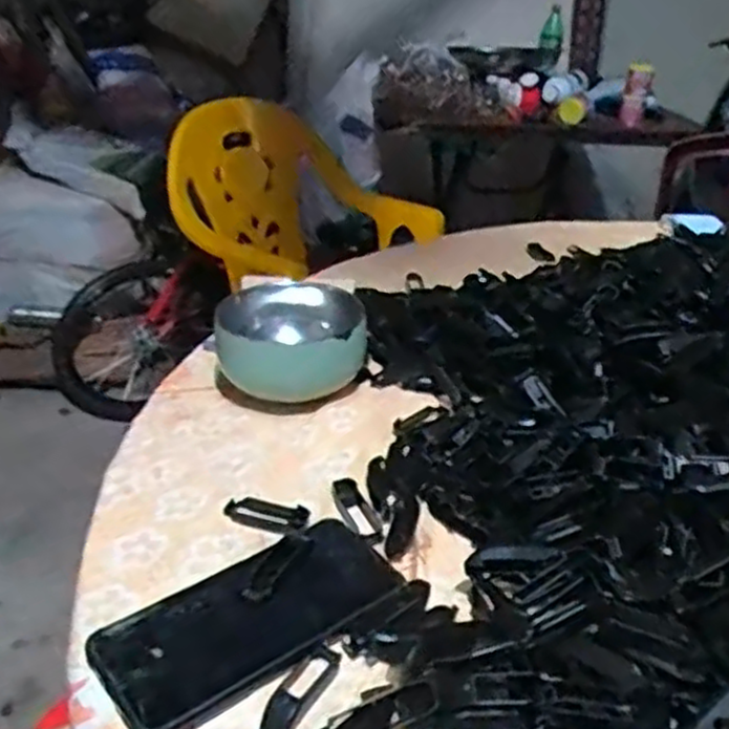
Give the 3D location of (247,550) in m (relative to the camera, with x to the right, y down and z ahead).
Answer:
(-0.072, 0.114, 0.485)

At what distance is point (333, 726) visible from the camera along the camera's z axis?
372 mm

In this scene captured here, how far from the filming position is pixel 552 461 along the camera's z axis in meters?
0.507

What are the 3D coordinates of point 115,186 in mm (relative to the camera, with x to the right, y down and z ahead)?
(-719, -516, 2259)

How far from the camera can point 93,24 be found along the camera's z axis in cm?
255.0

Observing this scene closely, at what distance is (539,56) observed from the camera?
220.4 cm

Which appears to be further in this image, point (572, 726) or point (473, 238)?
point (473, 238)

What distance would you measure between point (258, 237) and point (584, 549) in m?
1.471

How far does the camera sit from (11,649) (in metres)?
1.384

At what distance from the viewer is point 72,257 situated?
7.448 ft

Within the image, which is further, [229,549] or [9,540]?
[9,540]

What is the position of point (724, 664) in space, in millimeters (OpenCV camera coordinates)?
(162, 135, 355)

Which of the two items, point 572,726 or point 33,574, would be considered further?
point 33,574

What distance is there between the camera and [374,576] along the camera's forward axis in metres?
0.459

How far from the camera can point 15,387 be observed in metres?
2.163

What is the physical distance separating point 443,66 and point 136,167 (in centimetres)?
92.3

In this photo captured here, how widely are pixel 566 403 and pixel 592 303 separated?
97 millimetres

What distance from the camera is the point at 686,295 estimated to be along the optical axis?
60.6 cm

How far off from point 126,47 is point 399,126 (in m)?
1.164

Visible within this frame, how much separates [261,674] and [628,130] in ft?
6.697

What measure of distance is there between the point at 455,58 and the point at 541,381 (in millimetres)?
1680

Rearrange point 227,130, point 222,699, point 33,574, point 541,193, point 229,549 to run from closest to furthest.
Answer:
1. point 222,699
2. point 229,549
3. point 33,574
4. point 227,130
5. point 541,193

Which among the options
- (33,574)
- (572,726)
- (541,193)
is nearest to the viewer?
(572,726)
